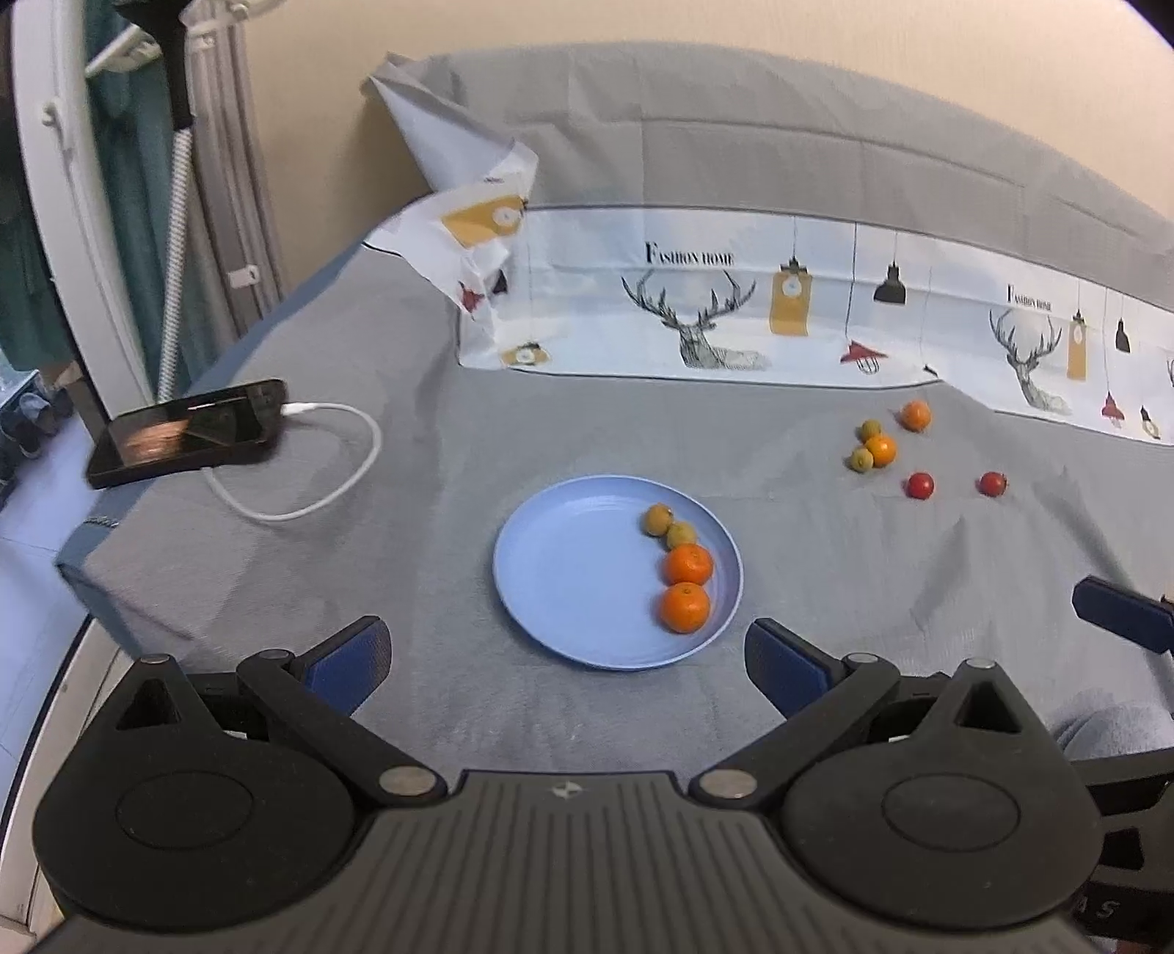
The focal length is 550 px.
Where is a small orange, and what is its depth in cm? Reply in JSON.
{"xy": [682, 604], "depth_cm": 38.3}
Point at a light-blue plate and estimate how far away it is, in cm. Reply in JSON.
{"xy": [577, 571], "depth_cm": 43.3}
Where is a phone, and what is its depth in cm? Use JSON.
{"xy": [234, 425], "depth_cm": 30.4}
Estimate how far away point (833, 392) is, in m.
0.637
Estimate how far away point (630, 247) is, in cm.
69.0
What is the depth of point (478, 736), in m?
0.334
